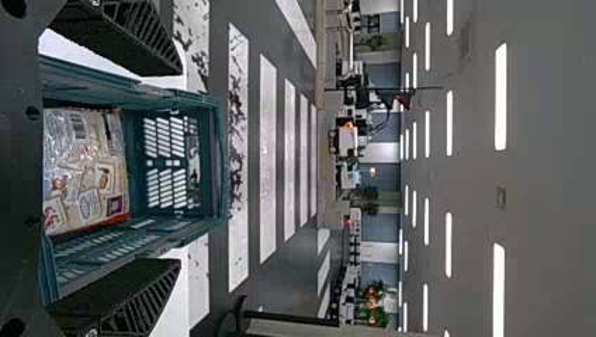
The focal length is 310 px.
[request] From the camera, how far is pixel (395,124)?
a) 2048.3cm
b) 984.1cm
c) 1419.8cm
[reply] c
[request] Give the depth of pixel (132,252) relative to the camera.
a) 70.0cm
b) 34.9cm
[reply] b
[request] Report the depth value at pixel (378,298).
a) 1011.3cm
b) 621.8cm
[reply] a
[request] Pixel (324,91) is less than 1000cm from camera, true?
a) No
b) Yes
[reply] b
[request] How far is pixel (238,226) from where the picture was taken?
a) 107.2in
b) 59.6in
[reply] a
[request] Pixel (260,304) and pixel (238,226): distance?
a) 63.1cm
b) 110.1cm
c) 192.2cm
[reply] b
